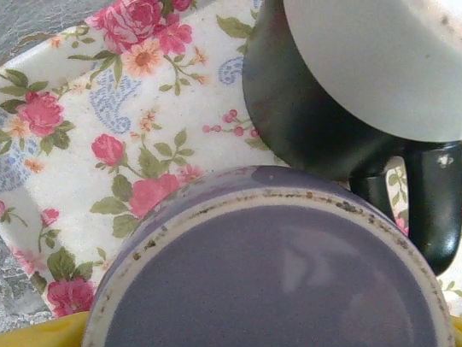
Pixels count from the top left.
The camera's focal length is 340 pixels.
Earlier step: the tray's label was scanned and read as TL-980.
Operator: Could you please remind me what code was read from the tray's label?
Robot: TL-980
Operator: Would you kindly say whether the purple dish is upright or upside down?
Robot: The purple dish appears to be upside down, with its base showing.
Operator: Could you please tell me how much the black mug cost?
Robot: Can't tell from the photo.
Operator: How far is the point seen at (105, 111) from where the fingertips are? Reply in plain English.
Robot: Looks like 0.110 m.
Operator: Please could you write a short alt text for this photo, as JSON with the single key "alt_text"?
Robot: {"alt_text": "Crockery resting on a white surface printed with pink roses and green leaves"}
